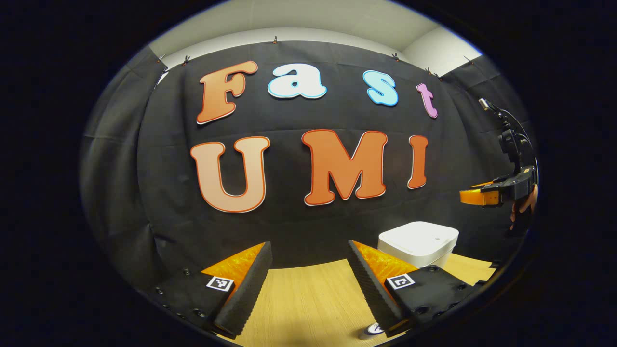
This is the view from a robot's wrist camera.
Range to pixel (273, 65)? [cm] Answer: The camera is 45.1 cm from pixel (273, 65).
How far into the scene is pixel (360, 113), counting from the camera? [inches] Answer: Depth: 20.2 in.
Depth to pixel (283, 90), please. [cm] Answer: Close to 46.4 cm.
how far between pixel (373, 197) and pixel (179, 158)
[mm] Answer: The distance is about 767 mm.
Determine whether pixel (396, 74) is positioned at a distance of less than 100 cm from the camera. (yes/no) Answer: yes
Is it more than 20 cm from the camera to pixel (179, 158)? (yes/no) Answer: yes
